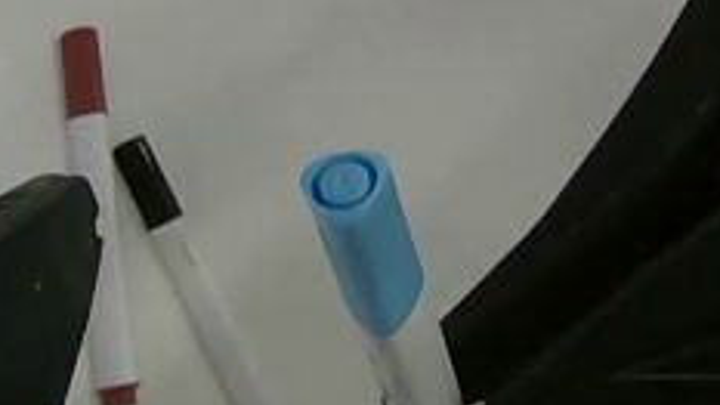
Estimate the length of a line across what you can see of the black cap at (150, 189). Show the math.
Real size ≈ 2.8 cm
Edge pixels: (127, 144), (166, 221)
Size in pixels = √((166 − 127)² + (221 − 144)²) = 86 px
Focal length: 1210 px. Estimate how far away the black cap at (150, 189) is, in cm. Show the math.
Distance from the camera = focal length × real size ÷ size in pixels = 1210 × 2.8 ÷ 86 = 39.4 cm
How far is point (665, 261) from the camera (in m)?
0.205
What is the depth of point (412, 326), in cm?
18.3
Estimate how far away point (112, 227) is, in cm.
38.4
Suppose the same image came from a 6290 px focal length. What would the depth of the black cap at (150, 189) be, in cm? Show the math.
Distance from the camera = focal length × real size ÷ size in pixels = 6290 × 2.8 ÷ 86 = 204.8 cm
